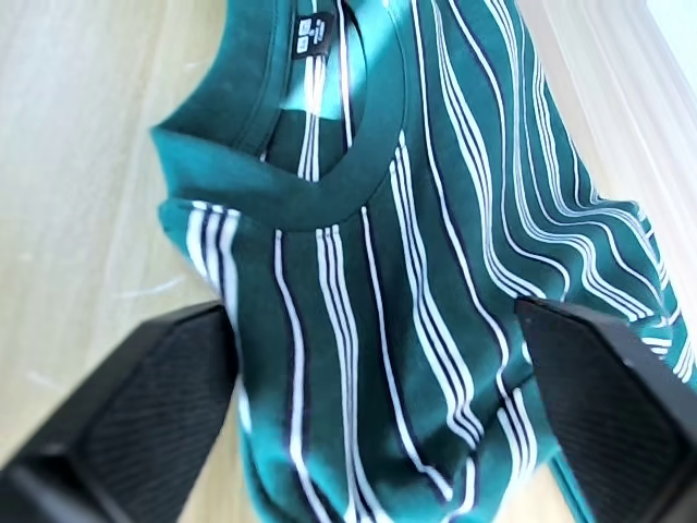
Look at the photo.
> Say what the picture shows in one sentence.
A striped green garment lies on a light surface between two dark gripper fingers.
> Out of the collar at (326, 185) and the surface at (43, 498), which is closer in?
The surface at (43, 498)
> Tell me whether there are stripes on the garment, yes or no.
Yes, the garment has stripes.
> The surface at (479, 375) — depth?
4.4 inches
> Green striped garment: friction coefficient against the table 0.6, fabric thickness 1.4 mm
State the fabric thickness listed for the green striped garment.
1.4 mm
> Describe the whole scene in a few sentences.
A dark green garment with white and dark stripes lies crumpled on a pale, wood-like surface. Its neckline is toward the top, with a small black label inside the back of the neck. Two dark gripper fingers reach in from the lower left and lower right corners.
